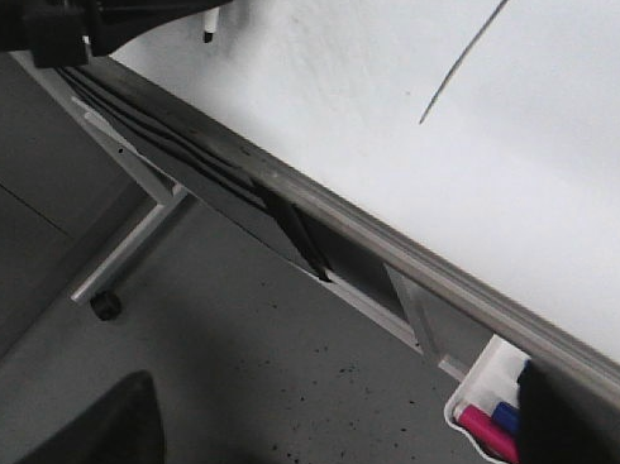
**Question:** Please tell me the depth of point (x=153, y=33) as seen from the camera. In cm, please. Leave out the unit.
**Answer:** 40.7

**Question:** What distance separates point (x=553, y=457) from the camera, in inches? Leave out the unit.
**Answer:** 3.7

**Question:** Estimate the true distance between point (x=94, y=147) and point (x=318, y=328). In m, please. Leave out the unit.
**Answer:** 0.580

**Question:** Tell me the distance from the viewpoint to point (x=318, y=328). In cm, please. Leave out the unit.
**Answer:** 122.8

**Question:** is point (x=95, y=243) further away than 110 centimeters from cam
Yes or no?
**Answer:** yes

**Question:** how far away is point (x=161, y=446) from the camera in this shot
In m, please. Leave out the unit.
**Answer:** 0.115

